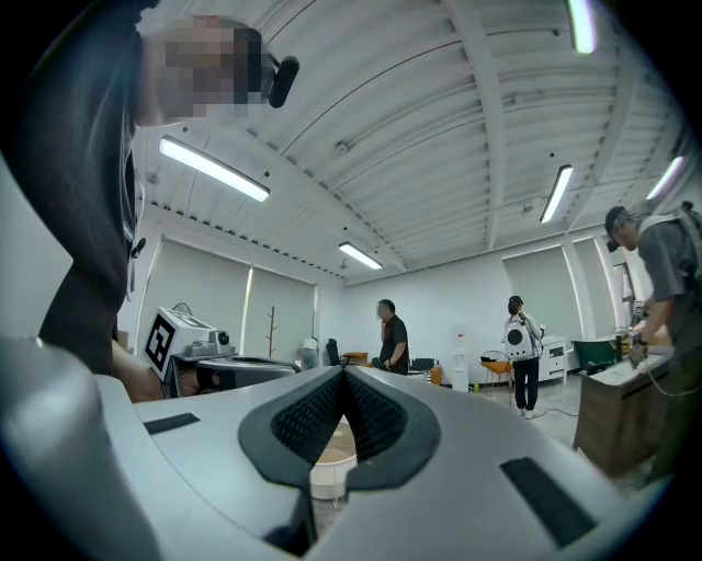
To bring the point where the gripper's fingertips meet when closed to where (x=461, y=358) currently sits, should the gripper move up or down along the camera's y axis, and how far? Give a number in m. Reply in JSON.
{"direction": "down", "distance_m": 1.268}

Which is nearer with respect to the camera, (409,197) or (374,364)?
(409,197)

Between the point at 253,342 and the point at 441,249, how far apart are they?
3952 millimetres

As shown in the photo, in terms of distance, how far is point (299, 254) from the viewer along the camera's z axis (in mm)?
3178

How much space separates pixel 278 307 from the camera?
3.110 metres

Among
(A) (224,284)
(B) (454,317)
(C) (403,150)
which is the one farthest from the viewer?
(B) (454,317)

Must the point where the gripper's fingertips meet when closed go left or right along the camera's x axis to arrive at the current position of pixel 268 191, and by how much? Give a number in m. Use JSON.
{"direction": "left", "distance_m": 0.758}

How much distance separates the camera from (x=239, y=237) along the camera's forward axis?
8.102ft

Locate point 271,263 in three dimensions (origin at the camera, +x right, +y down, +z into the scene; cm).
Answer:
(-151.4, -40.0, 301.9)

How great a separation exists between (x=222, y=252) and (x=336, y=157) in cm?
230.8

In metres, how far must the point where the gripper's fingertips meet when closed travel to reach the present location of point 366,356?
3.977

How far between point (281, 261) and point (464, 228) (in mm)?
3401

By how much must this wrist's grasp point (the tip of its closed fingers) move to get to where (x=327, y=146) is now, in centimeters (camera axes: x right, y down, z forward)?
(-19.4, -130.9, 113.4)

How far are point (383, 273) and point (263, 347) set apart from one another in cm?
302.2

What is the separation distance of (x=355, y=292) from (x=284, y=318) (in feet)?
6.444

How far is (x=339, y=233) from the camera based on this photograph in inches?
100.98

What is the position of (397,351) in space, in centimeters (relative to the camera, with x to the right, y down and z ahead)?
(45.5, 63.7, 147.1)

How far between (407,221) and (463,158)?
1150 mm

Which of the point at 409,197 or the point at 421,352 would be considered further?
the point at 421,352

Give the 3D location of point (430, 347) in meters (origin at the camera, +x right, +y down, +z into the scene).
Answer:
(1.618, 1.278, 2.993)

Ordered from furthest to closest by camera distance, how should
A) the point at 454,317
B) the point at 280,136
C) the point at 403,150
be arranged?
1. the point at 454,317
2. the point at 403,150
3. the point at 280,136

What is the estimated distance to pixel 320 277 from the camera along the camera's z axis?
3.939 m

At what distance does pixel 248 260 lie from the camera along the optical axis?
2.681 metres

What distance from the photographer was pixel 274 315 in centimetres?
303.4

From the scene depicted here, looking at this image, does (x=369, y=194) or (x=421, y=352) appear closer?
(x=369, y=194)

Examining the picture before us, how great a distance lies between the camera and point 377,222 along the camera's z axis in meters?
2.341

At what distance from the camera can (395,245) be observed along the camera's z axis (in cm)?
293.3
